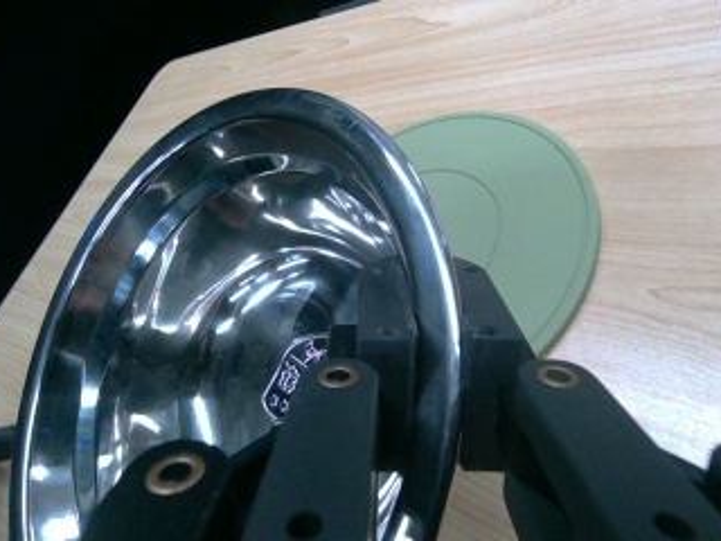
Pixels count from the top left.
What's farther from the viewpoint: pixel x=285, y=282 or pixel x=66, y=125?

Pixel x=66, y=125.

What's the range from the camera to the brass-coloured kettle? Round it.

Not in the image.

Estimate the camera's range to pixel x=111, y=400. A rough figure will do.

150 millimetres.

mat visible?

Yes.

